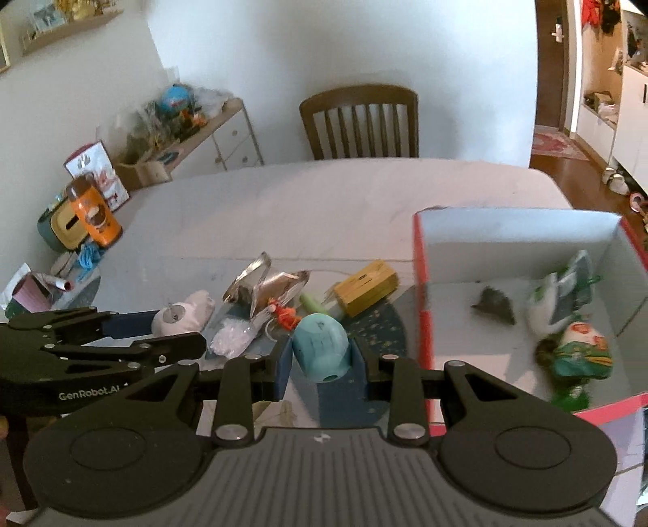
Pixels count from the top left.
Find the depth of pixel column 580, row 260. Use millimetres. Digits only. 250
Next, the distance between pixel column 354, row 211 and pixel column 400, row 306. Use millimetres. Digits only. 201
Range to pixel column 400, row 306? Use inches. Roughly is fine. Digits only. 14
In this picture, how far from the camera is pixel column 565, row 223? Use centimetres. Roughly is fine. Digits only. 26
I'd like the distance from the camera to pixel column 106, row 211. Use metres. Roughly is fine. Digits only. 0.57
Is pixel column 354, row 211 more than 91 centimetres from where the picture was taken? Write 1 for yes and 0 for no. 0
